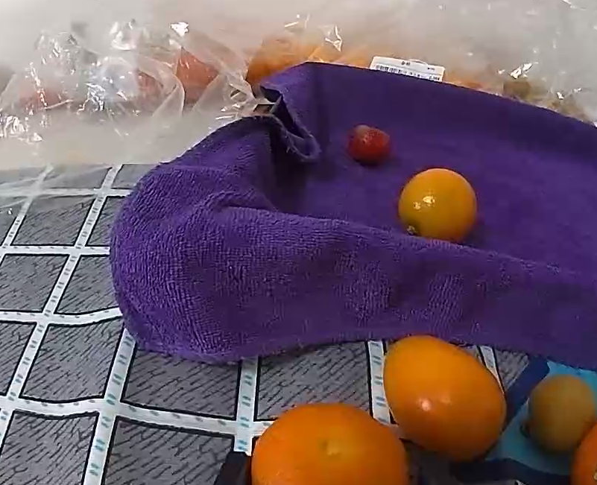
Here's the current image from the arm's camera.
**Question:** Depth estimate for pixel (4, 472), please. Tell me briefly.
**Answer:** 10.5 centimetres from the camera.

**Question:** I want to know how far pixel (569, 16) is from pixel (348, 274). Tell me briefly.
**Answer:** About 39.1 centimetres apart.

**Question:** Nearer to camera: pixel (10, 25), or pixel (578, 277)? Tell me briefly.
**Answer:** Pixel (578, 277), by the look of it.

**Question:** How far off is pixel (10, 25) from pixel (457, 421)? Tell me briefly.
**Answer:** I'd say 57.9 centimetres.

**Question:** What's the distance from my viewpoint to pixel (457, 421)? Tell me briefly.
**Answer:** Estimated at 10.8 centimetres.

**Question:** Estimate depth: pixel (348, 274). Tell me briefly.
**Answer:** 14.0 centimetres or so.

